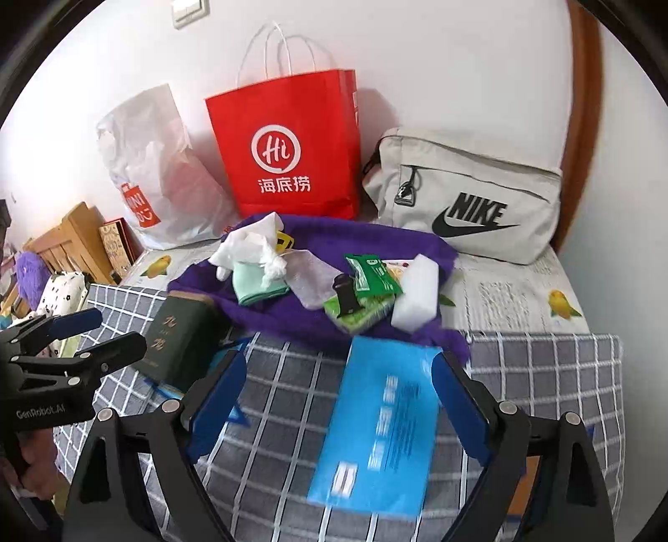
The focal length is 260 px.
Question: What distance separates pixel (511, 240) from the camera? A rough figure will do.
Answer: 13 inches

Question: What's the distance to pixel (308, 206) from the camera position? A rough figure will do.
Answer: 17 inches

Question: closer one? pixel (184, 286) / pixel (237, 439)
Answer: pixel (237, 439)

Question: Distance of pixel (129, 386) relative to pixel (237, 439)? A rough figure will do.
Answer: 8 inches

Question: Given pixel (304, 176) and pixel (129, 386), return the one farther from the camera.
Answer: pixel (304, 176)

